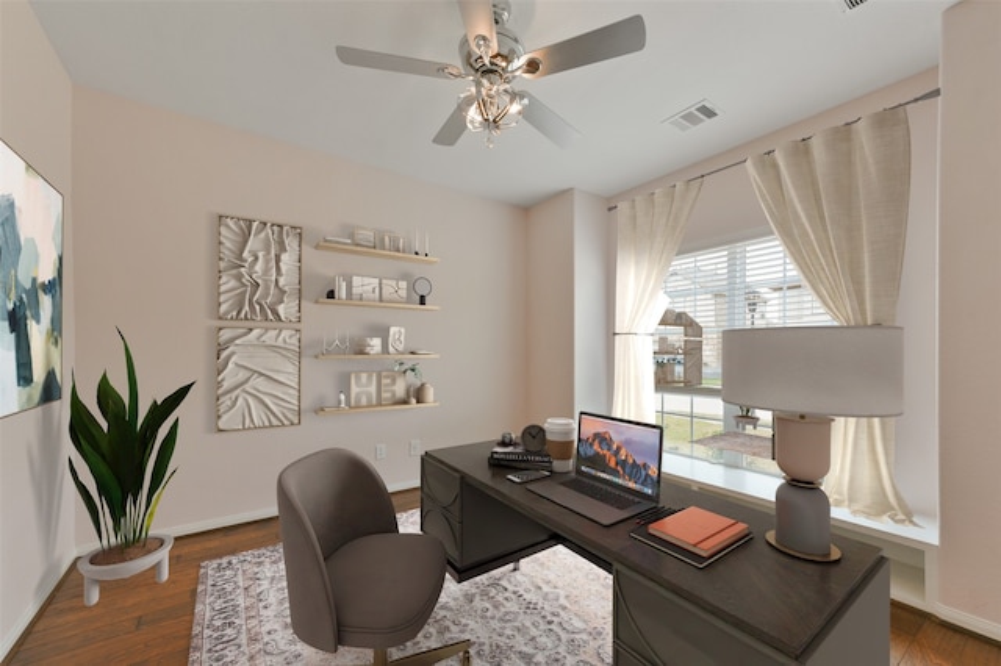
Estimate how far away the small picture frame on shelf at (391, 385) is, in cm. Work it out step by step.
Edges: (392, 370), (392, 405)
Physical size ≈ 28.5 cm
Size in pixels = 405 − 370 = 35 px
Focal length ≈ 410 px
Depth = focal length × physical size / size in pixels = 410 × 28.5 / 35 = 333.9 cm
